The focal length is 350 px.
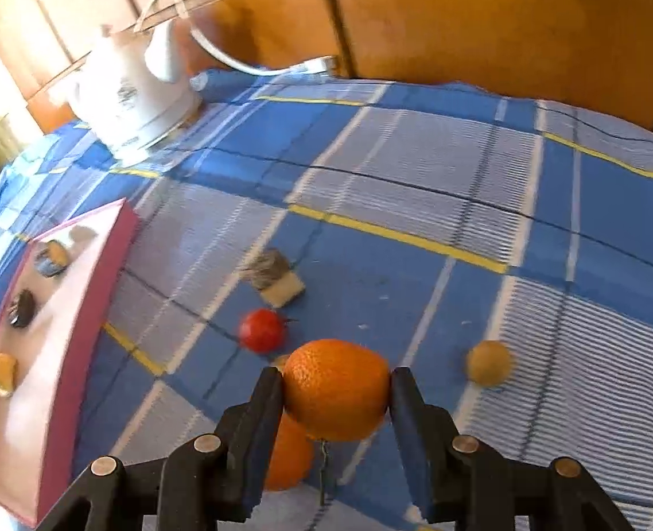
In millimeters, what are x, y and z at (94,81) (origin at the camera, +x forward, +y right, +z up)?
(327, -291, 234)

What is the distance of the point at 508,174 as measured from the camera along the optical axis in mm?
238

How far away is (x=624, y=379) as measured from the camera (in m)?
0.136

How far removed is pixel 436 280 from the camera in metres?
0.204

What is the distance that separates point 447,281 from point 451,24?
286 millimetres

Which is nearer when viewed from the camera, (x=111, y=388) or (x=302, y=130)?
(x=111, y=388)

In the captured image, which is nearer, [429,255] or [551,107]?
[429,255]

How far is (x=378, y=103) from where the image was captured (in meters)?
0.334

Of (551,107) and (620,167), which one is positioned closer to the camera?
(620,167)

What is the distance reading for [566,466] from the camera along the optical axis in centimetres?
5.9

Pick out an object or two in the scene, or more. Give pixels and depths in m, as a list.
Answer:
- red fruit (260, 330): 0.192 m
- yellow fruit (489, 361): 0.153 m

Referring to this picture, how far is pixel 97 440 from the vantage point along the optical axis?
7.30 inches

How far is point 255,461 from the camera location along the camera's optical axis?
7.2cm

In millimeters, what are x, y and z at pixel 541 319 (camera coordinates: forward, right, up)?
(171, 122, -29)

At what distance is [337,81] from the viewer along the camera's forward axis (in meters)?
0.392

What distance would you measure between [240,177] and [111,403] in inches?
8.62

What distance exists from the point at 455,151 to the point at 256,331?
20.8 cm

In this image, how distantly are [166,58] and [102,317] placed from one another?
12.00 inches
